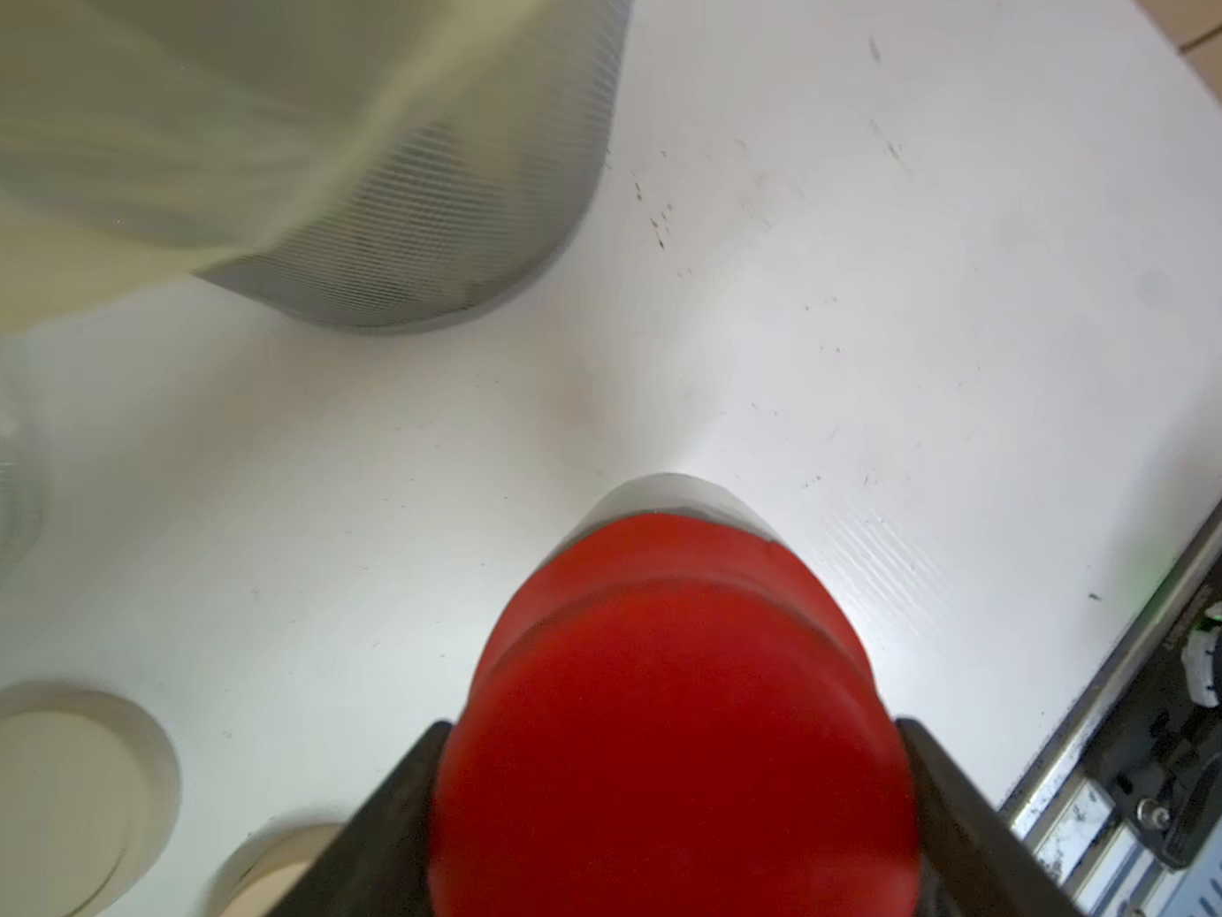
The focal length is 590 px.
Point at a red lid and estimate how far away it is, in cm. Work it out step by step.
Location: (674, 783)
Endpoints: (454, 730), (895, 730)
Size in pixels = 895 - 454 = 441 px
True size ≈ 5.6 cm
Depth = focal length · true size / size in pixels = 590 · 5.6 / 441 = 7.5 cm
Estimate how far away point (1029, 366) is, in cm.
33.0
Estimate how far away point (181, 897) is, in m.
0.238
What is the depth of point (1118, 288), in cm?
34.6
